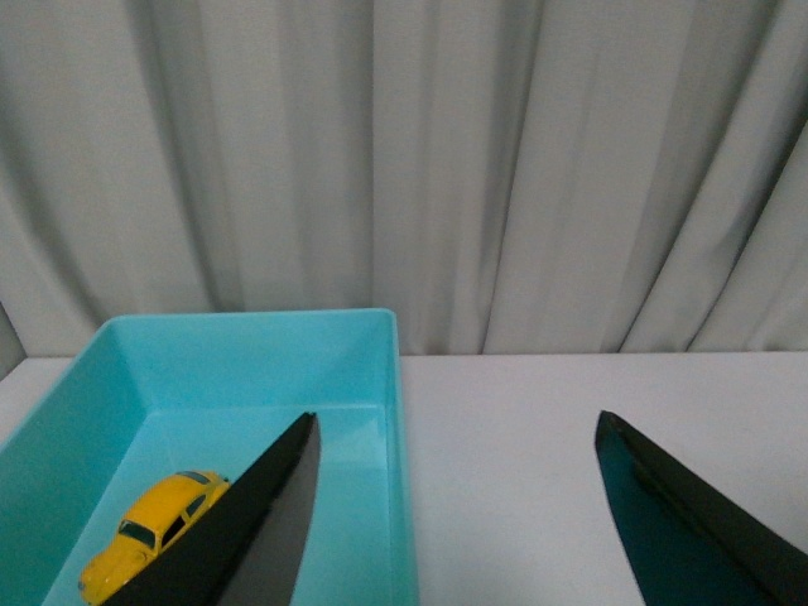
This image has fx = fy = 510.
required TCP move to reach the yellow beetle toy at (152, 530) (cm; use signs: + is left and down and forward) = [+16.6, +20.7, +12.5]
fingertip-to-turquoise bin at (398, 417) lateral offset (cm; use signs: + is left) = +1.2
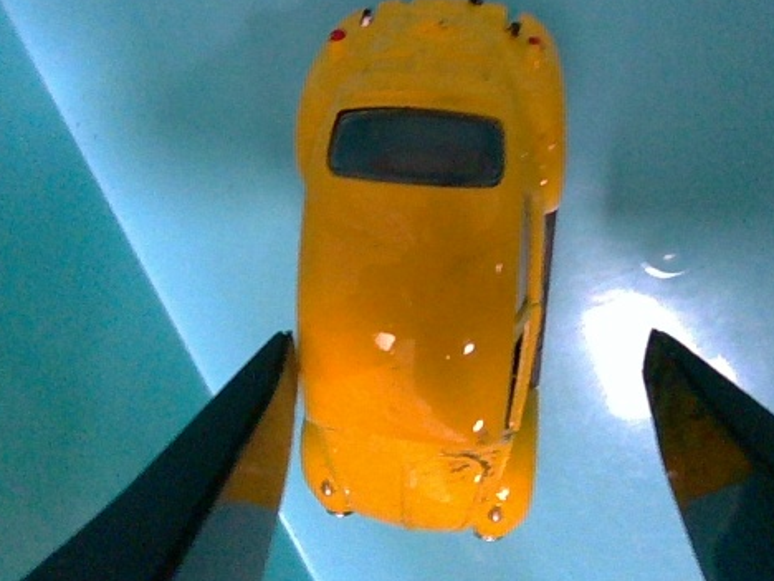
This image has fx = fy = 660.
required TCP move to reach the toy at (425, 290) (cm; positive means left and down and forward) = [+0.5, -1.3, -0.5]
